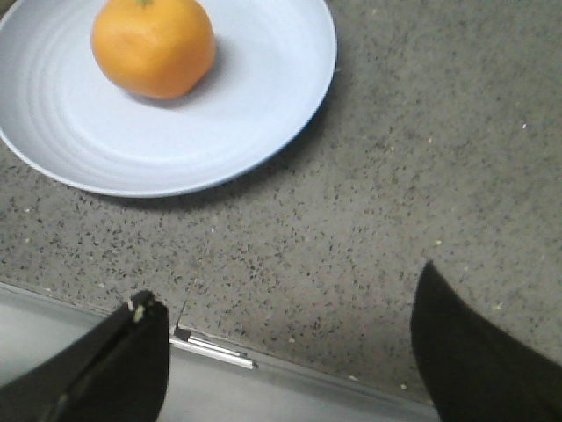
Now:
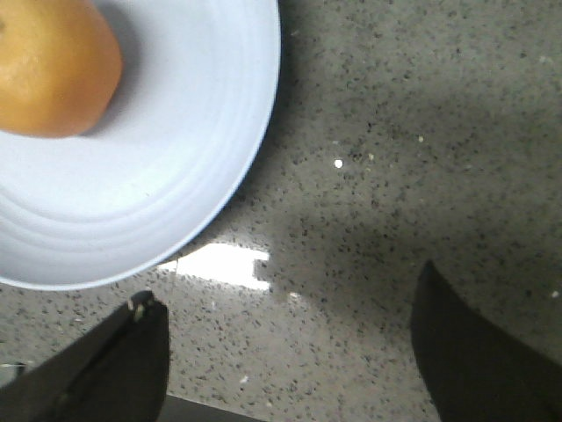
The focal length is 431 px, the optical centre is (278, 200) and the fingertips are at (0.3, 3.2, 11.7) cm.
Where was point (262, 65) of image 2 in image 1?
[317, 76]
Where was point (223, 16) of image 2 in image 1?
[288, 48]
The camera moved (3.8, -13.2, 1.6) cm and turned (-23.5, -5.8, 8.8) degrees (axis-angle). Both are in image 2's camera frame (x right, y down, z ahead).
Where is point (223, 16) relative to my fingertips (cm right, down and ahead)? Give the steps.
Match in image 1: (288, 48)
Lens distortion: small
Corrected for the turn = (288, 48) rotated by (23.5, 5.8, -8.8) degrees = (295, -206)
Parallax in y = -206 - 16 = -222 px
Pixels from centre = -206 - 200 = -406 px
Depth = (focal length * move down - pixels from centre * move ahead) / parallax = (431 * (-13.2) - (-406) * 1.6) / (-222) = (-5689.2 - (-649.6)) / (-222) = -5039.6 / (-222) = 22.7 cm
Right of the camera = (x - centre x) * depth / focal length = (223 - 278) * 22.7 / 431 = -2.9 cm
Down from the camera = (y - centre y) * depth / focal length = (16 - 200) * 22.7 / 431 = -9.7 cm
Offset = (right, down, depth) - fingertips = (-2.9, -9.7, 22.7) - (0.3, 3.2, 11.7) = (-3.2, -12.9, 11.0) cm
Would the fingertips close on that exact spot? no
